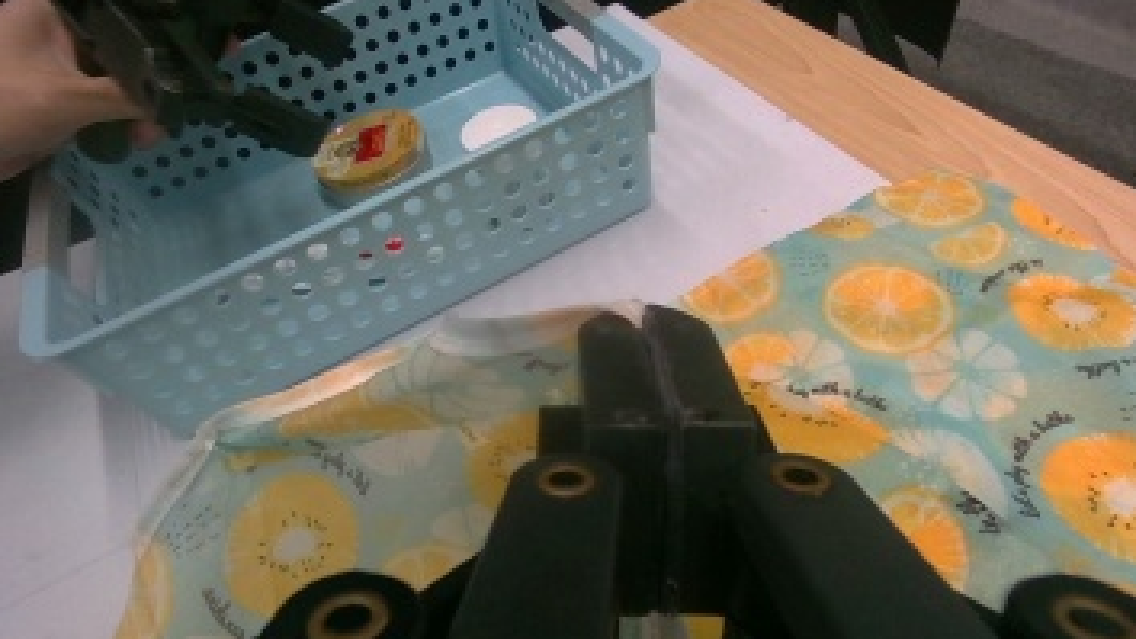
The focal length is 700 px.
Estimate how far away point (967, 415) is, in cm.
26.3
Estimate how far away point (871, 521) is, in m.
0.065
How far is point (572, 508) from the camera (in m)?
0.068
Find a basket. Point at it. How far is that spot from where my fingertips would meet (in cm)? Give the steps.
Where the fingertips would meet: pixel (631, 380), depth: about 11.2 cm
Basket: pixel (245, 284), depth: about 28.7 cm
Forward = object depth - fingertip depth = 28.7 - 11.2 = 17.5 cm
Right of the fingertips: about -14.5 cm
Down from the fingertips: about -2.7 cm
Total distance = sqrt(forward^2 + right^2 + down^2) = sqrt(17.5^2 + (-14.5)^2 + (-2.7)^2) = 22.9 cm
